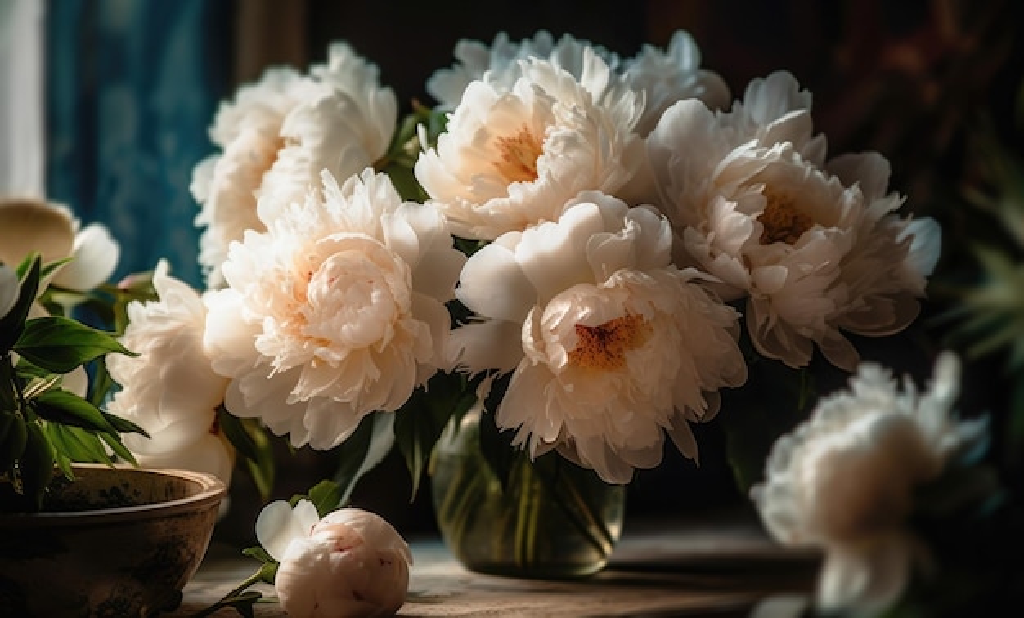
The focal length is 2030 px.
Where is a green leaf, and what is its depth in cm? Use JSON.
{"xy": [431, 419], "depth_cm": 113.7}
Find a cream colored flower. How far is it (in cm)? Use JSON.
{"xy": [789, 223], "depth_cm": 108.2}
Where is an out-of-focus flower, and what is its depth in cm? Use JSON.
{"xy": [568, 56], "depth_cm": 116.2}
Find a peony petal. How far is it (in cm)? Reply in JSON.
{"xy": [283, 525], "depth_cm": 110.9}
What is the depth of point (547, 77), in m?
1.11
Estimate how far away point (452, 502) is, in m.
1.26
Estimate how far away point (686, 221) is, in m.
1.09
